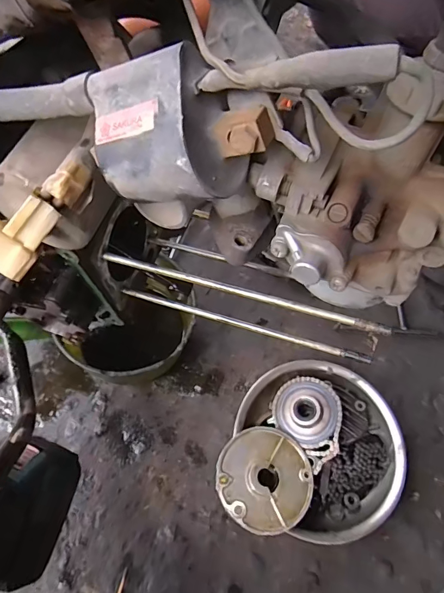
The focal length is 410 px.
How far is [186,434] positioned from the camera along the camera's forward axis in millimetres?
540

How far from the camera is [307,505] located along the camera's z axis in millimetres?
472

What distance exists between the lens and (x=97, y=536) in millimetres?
483

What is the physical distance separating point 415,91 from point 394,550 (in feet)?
1.804

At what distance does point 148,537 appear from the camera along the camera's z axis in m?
0.484

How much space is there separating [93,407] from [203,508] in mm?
189

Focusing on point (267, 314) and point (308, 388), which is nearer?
point (308, 388)

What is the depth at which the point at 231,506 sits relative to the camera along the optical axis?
0.458 m

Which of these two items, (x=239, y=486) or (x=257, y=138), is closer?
(x=257, y=138)

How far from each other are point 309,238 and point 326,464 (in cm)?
44.3

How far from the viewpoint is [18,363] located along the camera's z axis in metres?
0.379

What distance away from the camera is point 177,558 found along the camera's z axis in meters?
0.474

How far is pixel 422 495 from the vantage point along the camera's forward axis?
21.04 inches

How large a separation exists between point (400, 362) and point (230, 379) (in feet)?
0.851

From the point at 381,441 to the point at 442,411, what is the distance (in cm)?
12.2

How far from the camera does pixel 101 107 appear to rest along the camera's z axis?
132 millimetres

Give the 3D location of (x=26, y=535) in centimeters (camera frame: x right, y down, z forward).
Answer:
(-16.4, 19.9, 34.3)

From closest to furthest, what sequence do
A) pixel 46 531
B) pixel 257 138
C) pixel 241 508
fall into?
pixel 257 138 → pixel 46 531 → pixel 241 508

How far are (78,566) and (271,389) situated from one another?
30.4 centimetres

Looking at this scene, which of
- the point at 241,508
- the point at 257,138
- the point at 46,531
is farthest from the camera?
the point at 241,508

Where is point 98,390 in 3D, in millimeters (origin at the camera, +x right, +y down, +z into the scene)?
(-167, 127, 556)

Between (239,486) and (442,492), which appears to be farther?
(442,492)

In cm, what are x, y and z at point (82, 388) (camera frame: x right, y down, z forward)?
(-18.9, 12.5, 55.7)
